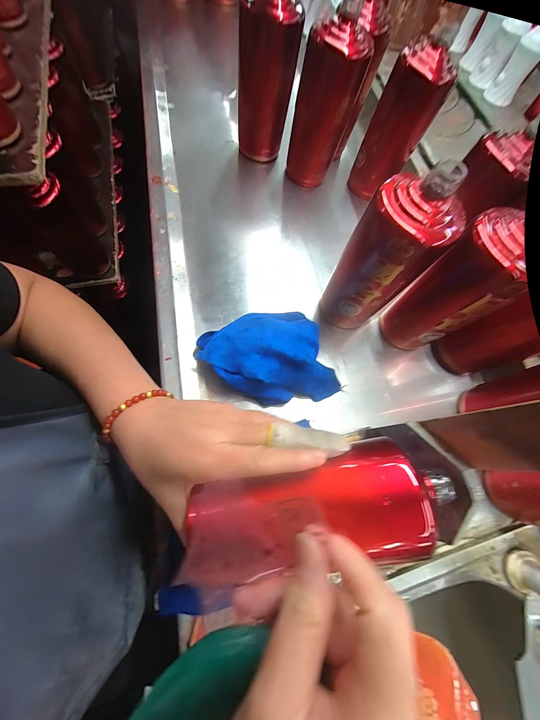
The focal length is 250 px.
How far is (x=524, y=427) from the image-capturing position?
151 millimetres

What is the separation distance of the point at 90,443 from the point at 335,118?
1.652 ft

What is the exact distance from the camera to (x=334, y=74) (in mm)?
337

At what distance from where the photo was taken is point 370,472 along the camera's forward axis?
193 mm

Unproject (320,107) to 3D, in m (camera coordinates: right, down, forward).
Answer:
(0.075, -0.376, 0.377)

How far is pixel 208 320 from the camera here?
341 millimetres

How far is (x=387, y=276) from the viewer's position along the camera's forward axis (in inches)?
9.70

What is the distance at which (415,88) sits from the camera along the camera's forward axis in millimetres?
320

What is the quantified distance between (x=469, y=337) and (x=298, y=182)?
1.192ft

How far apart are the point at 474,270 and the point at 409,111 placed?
0.263m

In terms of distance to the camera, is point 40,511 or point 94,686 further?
point 94,686

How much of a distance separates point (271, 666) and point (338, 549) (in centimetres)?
4.9

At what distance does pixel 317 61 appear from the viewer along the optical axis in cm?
34.0

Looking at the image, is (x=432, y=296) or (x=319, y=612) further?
(x=432, y=296)

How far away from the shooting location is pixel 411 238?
20.7 centimetres

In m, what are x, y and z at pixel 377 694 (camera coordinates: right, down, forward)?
(0.036, 0.113, 0.085)

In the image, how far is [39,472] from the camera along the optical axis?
0.173 metres

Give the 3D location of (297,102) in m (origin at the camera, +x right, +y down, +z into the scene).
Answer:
(0.045, -0.410, 0.403)

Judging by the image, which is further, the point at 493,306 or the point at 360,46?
the point at 360,46

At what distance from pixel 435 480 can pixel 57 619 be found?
0.276 m

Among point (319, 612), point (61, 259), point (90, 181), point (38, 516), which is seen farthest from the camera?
point (90, 181)

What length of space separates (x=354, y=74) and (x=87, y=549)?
1.875 feet

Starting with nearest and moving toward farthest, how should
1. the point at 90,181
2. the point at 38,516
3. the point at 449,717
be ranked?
the point at 38,516 < the point at 449,717 < the point at 90,181
